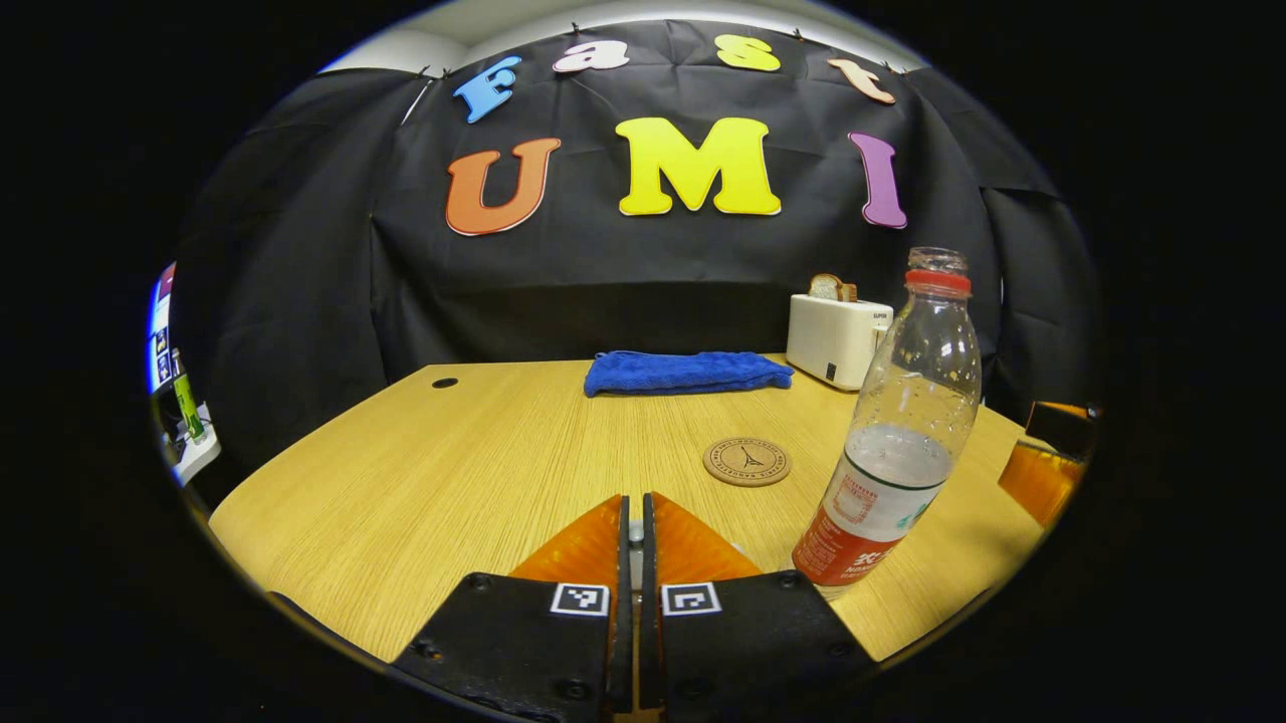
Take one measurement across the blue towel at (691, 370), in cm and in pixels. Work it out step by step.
Real size ≈ 34.3 cm
Opposite edges: (586, 375), (790, 367)
Size in the image = √((790 - 586)² + (375 - 367)²) = 204 px
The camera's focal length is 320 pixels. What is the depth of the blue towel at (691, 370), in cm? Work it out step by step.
Distance from the camera = focal length × real size / size in the image = 320 × 34.3 / 204 = 53.8 cm
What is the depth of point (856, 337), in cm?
40.8
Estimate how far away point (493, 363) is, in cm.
69.3
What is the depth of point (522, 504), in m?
0.24
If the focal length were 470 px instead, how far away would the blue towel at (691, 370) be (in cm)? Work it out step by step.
Distance from the camera = focal length × real size / size in the image = 470 × 34.3 / 204 = 79.0 cm
